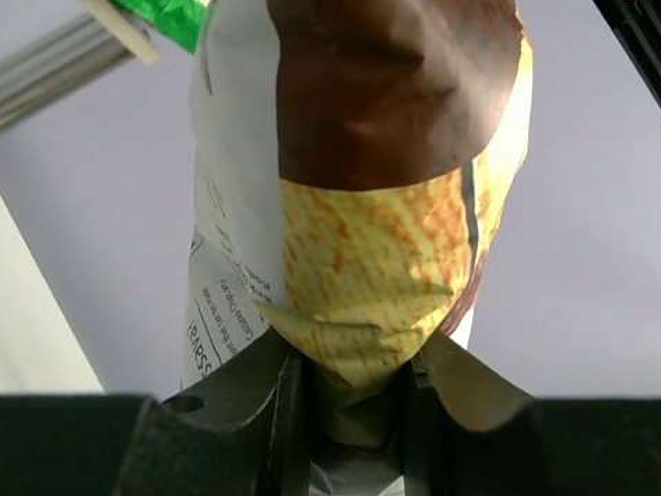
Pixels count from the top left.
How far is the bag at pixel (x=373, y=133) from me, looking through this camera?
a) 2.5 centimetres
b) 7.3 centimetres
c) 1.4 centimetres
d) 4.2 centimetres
b
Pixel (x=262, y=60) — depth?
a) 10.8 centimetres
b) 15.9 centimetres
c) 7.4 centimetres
c
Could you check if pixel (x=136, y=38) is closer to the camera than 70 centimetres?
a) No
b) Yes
b
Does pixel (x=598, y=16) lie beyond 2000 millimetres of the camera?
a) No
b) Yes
a
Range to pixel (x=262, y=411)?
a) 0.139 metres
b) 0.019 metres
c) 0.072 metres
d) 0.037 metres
c
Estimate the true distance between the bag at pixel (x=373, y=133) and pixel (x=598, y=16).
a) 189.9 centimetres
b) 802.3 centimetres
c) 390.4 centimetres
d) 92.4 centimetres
d
